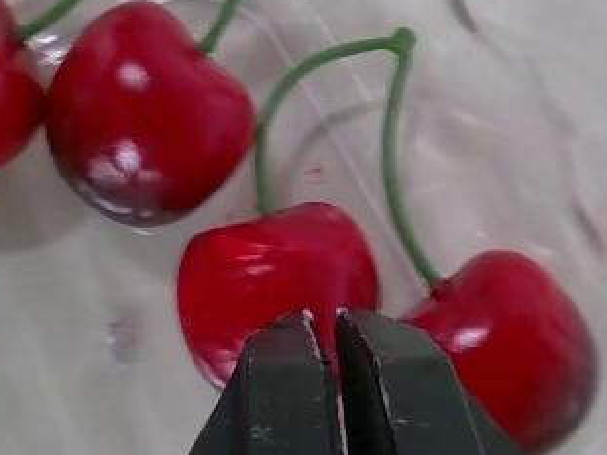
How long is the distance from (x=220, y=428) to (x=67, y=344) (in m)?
0.066

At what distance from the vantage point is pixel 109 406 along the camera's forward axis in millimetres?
128

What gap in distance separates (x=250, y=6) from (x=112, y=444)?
77mm

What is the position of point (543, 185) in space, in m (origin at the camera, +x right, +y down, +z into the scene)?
(0.040, -0.007, 0.132)

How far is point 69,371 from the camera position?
128 millimetres

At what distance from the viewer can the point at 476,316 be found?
0.112m

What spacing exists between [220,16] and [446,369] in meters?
0.077

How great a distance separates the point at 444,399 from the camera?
0.073 metres

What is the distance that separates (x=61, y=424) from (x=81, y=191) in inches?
1.59

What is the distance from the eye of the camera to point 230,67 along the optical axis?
131 millimetres

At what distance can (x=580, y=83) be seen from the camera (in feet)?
0.443

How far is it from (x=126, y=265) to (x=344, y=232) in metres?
0.038

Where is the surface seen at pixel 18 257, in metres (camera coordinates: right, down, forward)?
(-0.048, 0.005, 0.129)

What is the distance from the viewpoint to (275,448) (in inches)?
2.60

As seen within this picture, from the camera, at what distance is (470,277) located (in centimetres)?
11.8

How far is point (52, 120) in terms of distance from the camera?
0.118 meters

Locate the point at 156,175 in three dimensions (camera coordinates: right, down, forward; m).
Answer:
(-0.021, -0.008, 0.112)
